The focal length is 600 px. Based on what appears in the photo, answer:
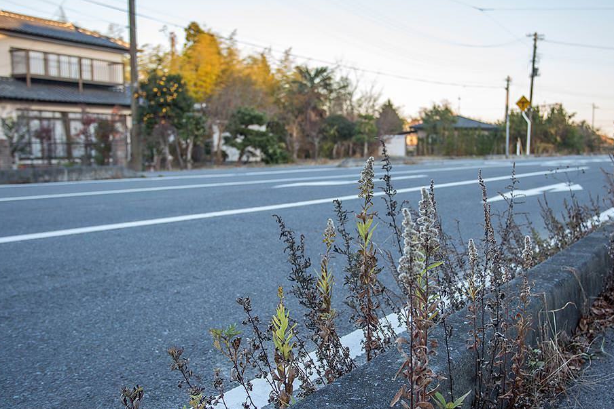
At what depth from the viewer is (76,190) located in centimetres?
1185

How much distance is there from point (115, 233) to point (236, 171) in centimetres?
1449

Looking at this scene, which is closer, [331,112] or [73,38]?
[73,38]

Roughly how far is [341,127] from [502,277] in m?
33.0

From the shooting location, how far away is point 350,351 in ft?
9.30

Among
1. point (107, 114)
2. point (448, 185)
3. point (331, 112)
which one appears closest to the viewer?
point (448, 185)

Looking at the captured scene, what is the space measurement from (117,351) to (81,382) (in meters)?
0.36

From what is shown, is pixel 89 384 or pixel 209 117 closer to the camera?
pixel 89 384

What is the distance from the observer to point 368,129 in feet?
117

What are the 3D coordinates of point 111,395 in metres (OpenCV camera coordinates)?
(-0.78, 0.77, 2.45)

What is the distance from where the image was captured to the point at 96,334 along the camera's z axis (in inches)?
124

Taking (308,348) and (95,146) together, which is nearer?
(308,348)

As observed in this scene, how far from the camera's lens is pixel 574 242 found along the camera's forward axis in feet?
13.1

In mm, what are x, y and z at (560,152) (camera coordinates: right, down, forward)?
(23151, -4805, 53149)

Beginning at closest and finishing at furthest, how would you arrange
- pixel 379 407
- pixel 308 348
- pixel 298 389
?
1. pixel 379 407
2. pixel 298 389
3. pixel 308 348

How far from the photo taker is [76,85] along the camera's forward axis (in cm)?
3187

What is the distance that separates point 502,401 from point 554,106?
2256 inches

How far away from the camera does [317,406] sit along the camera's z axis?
154 cm

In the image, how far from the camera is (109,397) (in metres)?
2.42

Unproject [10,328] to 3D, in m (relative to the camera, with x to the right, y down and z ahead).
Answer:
(-1.55, 0.66, 3.26)

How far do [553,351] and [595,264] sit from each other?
107cm

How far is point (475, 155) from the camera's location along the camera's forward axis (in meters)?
41.8

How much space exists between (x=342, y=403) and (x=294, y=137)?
3242 cm
